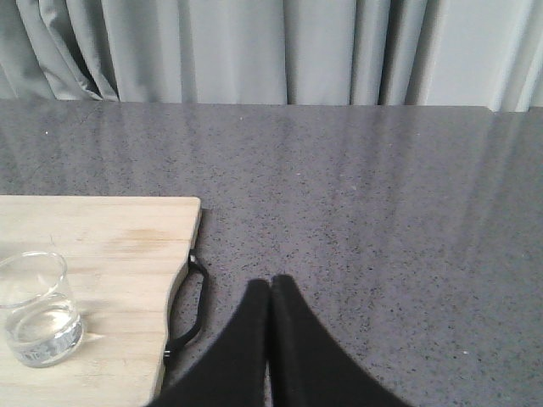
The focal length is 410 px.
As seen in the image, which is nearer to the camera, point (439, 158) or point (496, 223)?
point (496, 223)

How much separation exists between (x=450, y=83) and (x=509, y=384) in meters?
0.542

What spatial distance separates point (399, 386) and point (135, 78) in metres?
0.625

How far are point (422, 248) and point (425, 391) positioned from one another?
0.505 ft

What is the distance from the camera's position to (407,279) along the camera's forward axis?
370 mm

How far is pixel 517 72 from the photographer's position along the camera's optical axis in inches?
26.79

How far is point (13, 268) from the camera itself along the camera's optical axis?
0.906 ft

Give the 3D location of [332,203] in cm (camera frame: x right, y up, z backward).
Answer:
(6.5, -1.1, -47.0)

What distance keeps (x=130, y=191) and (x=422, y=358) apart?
1.166ft

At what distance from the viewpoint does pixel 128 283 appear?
1.109ft

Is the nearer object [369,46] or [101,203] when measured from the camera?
[101,203]

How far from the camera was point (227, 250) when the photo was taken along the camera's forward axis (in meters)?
0.401

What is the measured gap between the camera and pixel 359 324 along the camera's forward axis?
32.7cm

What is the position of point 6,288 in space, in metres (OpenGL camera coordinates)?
(-0.177, -0.062, -0.277)

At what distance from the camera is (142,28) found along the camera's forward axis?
0.676m

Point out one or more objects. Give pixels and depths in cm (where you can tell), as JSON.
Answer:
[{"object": "beaker", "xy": [36, 309]}, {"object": "black handle", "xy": [187, 309], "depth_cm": 34.0}]

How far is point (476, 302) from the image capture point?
1.143 feet

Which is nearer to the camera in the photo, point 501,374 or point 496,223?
point 501,374
